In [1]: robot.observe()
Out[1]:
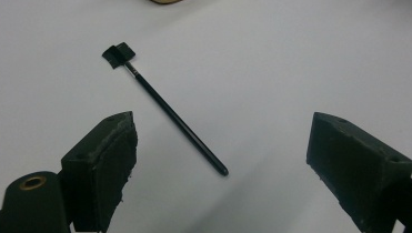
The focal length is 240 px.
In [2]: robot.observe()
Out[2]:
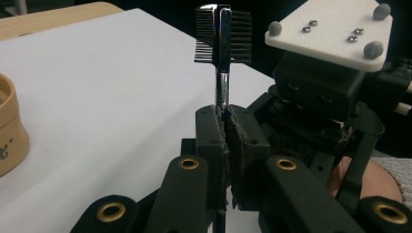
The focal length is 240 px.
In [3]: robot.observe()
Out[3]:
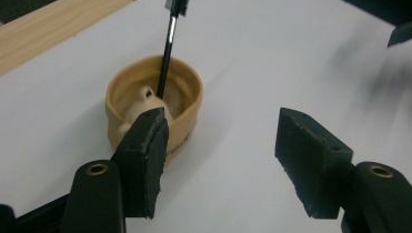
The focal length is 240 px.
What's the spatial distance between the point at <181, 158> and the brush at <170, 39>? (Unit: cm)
11.7cm
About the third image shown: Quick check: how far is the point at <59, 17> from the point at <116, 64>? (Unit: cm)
14.7cm
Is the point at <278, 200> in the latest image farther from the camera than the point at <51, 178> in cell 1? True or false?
true
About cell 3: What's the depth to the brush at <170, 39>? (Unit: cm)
19.9cm
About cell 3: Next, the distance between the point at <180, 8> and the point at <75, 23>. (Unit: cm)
22.9cm
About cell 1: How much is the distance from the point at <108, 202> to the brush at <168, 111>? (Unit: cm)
12.5cm
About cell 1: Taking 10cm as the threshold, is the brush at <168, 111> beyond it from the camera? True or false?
true
